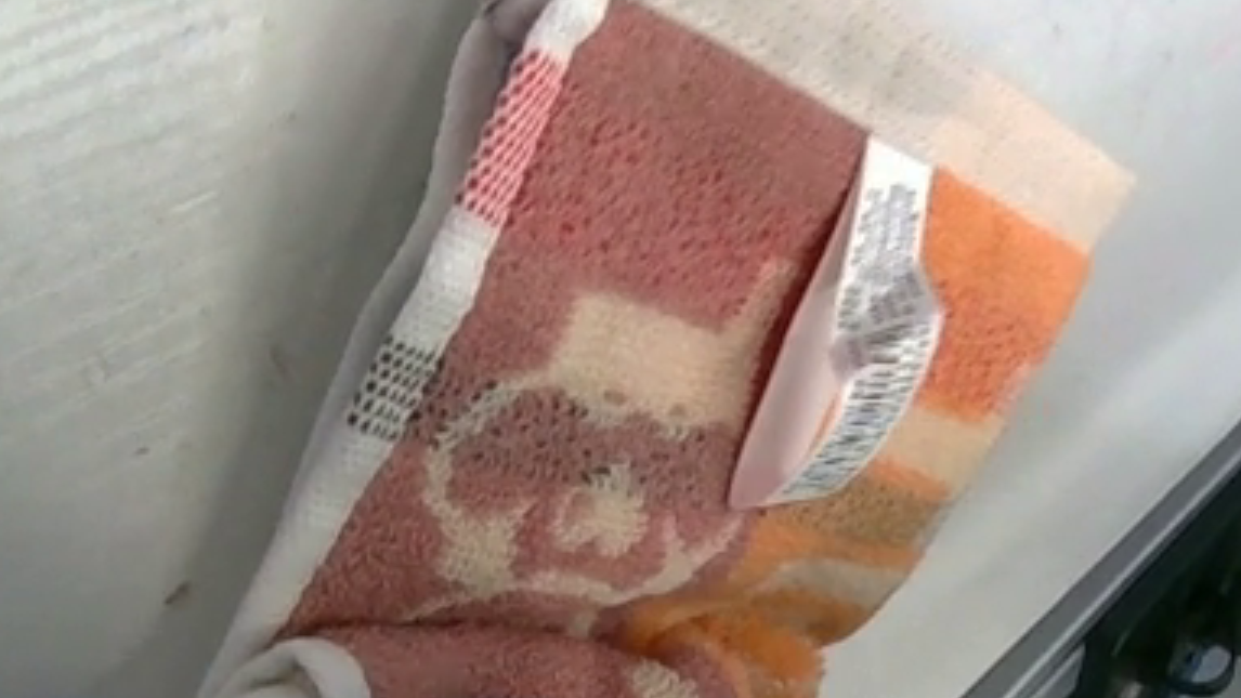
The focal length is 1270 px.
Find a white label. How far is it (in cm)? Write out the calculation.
Location: (888, 319)
Edges: (839, 487), (918, 159)
Size in the image = √((918 − 839)² + (487 − 159)²) = 337 px
Actual size ≈ 4.5 cm
Distance from the camera = focal length × actual size / size in the image = 1270 × 4.5 / 337 = 17.0 cm
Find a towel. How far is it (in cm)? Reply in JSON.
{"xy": [514, 540], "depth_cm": 15.2}
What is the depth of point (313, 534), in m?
0.139
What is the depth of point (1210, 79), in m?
0.300
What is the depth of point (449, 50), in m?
0.140
